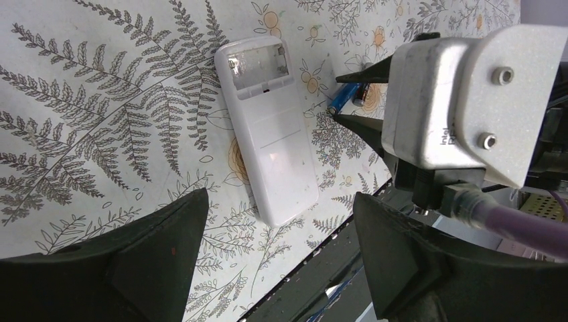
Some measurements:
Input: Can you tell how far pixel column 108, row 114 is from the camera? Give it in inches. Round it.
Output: about 6 in
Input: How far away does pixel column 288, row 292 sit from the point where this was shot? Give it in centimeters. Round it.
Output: about 26 cm
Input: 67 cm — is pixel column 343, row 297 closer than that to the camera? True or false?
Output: true
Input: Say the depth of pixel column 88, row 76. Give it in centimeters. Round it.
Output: about 15 cm
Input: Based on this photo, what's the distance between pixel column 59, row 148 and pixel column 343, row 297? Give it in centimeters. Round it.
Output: about 28 cm
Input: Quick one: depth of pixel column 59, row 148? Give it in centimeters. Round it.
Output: about 14 cm
